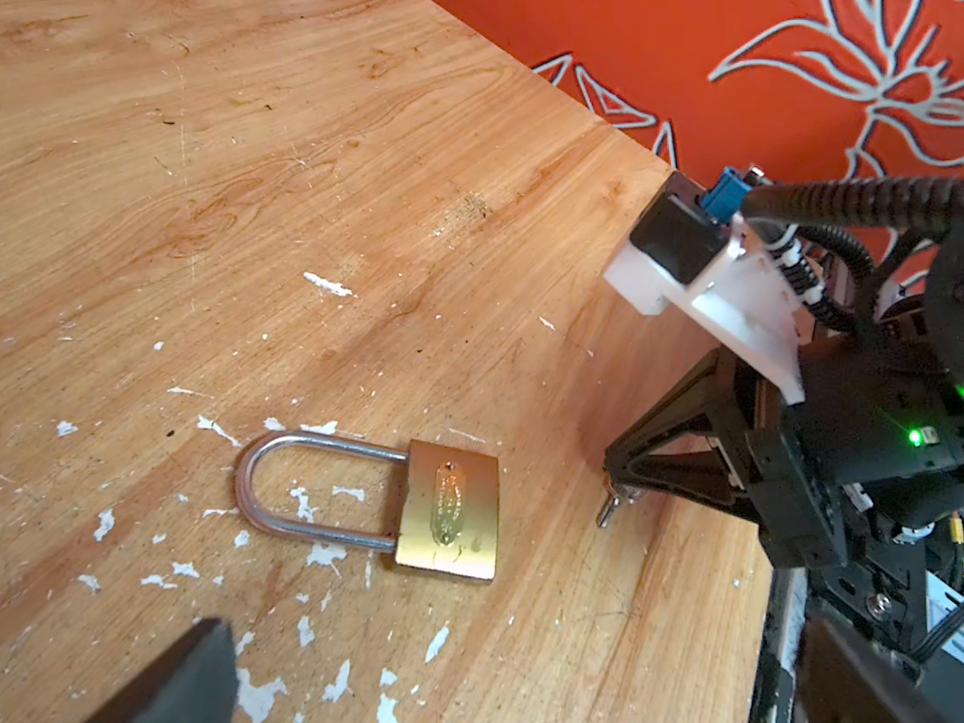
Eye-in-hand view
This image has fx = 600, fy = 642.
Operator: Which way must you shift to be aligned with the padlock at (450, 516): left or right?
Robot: left
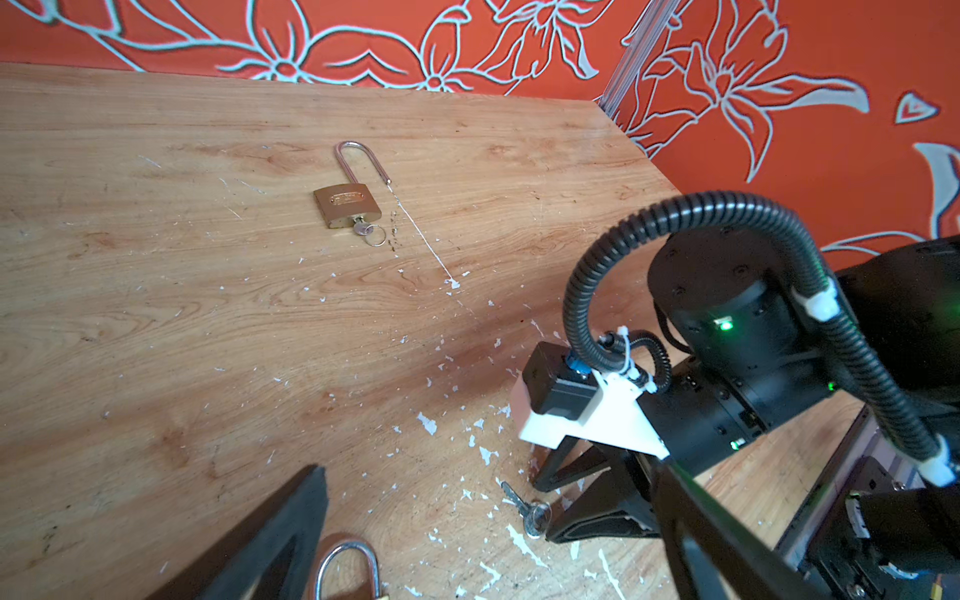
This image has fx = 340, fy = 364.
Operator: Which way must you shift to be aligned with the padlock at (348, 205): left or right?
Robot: left
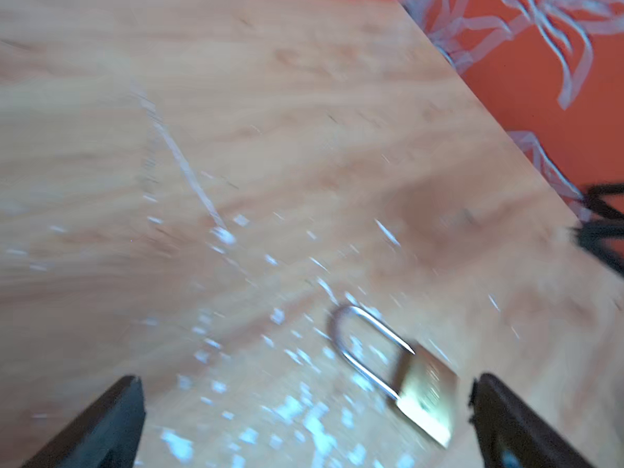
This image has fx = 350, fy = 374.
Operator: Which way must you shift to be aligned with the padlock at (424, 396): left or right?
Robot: right
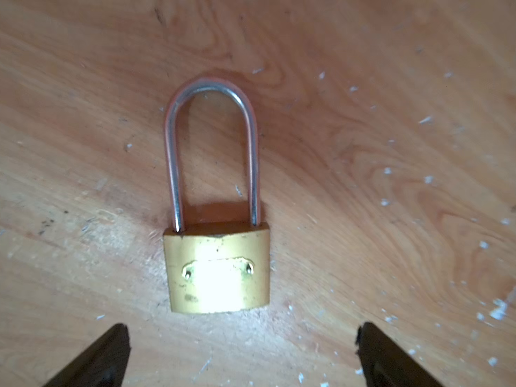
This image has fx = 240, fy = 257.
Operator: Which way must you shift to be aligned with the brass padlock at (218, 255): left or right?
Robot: left
